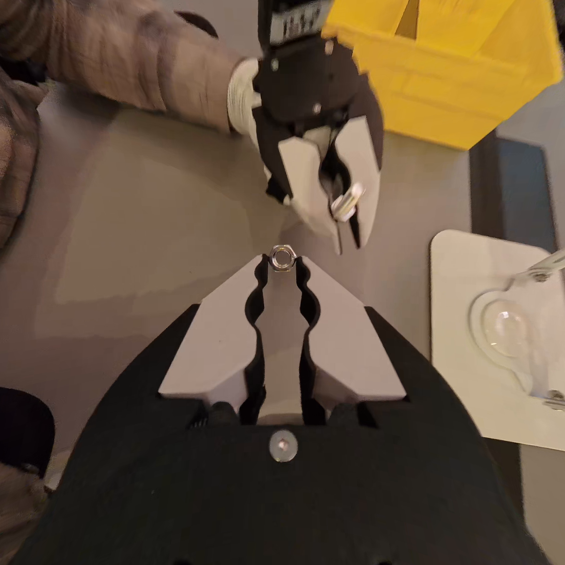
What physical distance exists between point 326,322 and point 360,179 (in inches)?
5.21

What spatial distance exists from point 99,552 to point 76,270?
0.941 feet

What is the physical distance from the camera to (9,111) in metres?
0.248

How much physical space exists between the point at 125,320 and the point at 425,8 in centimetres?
58.8

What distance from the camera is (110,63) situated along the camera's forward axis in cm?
25.0

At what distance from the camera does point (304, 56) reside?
0.554ft

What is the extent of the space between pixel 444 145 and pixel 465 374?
31.2 centimetres

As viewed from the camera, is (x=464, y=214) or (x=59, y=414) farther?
(x=464, y=214)

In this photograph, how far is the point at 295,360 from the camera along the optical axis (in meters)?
0.244

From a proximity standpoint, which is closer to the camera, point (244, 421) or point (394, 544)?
point (394, 544)

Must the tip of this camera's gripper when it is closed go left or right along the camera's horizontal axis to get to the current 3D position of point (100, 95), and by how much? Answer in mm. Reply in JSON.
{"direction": "left", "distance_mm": 241}

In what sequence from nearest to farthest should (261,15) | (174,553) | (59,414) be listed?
(174,553), (261,15), (59,414)

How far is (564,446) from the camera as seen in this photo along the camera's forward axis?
0.785ft

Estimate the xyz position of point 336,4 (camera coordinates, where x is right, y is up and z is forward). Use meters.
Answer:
(0.083, 0.429, 0.366)

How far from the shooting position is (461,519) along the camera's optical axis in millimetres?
41

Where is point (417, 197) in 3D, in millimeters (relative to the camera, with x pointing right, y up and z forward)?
(179, 113, 314)

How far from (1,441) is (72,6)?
0.398m

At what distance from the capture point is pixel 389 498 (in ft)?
0.140

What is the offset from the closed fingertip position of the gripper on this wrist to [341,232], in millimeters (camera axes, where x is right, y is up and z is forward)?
(73, 47, 141)

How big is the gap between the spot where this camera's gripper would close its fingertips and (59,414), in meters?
0.247

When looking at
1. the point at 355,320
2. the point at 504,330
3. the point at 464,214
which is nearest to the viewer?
the point at 355,320

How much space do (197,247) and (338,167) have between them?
17.0 centimetres

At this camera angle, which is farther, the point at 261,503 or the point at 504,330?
the point at 504,330

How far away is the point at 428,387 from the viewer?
0.065 m

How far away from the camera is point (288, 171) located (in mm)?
175

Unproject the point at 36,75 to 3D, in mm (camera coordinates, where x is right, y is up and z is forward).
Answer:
(-319, 268, 308)

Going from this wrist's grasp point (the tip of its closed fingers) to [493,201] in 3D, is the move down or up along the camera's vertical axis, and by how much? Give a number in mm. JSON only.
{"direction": "up", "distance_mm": 96}
